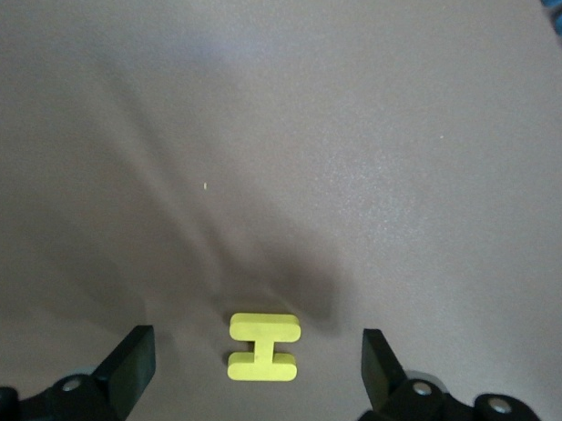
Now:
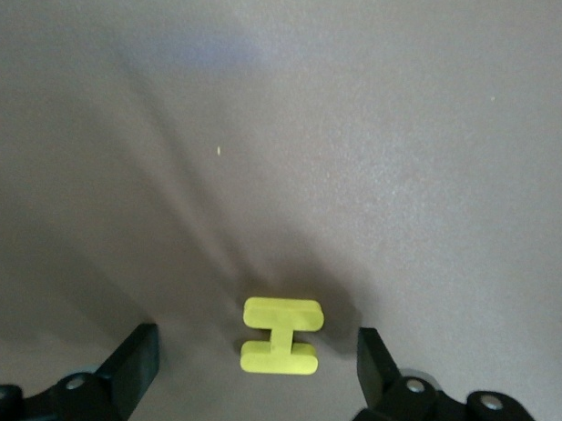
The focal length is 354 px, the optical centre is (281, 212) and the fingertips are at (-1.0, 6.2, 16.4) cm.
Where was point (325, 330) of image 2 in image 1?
[302, 340]
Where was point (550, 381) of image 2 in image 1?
[505, 381]
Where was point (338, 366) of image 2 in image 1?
[316, 372]
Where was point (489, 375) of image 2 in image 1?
[452, 378]
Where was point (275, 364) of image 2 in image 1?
[258, 372]
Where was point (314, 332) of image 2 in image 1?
[293, 342]
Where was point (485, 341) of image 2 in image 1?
[446, 347]
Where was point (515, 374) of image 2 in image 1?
[473, 375]
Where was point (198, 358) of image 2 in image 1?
[189, 358]
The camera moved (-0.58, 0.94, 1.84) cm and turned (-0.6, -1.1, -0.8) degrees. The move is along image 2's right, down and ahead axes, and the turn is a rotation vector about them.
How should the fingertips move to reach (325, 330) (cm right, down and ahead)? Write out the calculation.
Same point in image 1: (302, 340)
Lens distortion: small
With the camera's turn undone = (302, 340) rotated by (0.6, 1.1, 0.8) degrees = (307, 336)
Shift in x = 307 - 325 = -18 px
Pixels from centre = 307 - 281 = 26 px
Depth = (focal length * move right - pixels from centre * move ahead) / shift = (354 * (-0.58) - 26 * 1.84) / (-18) = (-205.32 - 47.84) / (-18) = -253.16 / (-18) = 14.1 cm
Right of the camera = (x - centre x) * depth / focal length = (325 - 281) * 14.1 / 354 = 1.8 cm
Down from the camera = (y - centre y) * depth / focal length = (330 - 212) * 14.1 / 354 = 4.7 cm
From the fingertips = (right, down, depth) - fingertips = (1.8, 4.7, 14.1) - (-1.0, 6.2, 16.4) = (2.8, -1.5, -2.3) cm
Would the fingertips close on that exact spot? maybe
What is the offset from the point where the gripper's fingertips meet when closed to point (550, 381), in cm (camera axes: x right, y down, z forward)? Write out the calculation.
Same point in image 1: (505, 381)
Lens distortion: small
With the camera's turn undone = (505, 381) rotated by (0.6, 1.1, 0.8) degrees = (511, 382)
Shift in x = 511 - 550 = -39 px
Pixels from centre = 511 - 281 = 230 px
Depth = (focal length * move right - pixels from centre * move ahead) / shift = (354 * (-0.58) - 230 * 1.84) / (-39) = (-205.32 - 423.2) / (-39) = -628.52 / (-39) = 16.1 cm
Right of the camera = (x - centre x) * depth / focal length = (550 - 281) * 16.1 / 354 = 12.2 cm
Down from the camera = (y - centre y) * depth / focal length = (381 - 212) * 16.1 / 354 = 7.7 cm
From the fingertips = (right, down, depth) - fingertips = (12.2, 7.7, 16.1) - (-1.0, 6.2, 16.4) = (13.2, 1.5, -0.3) cm
Would the fingertips close on that exact spot? no
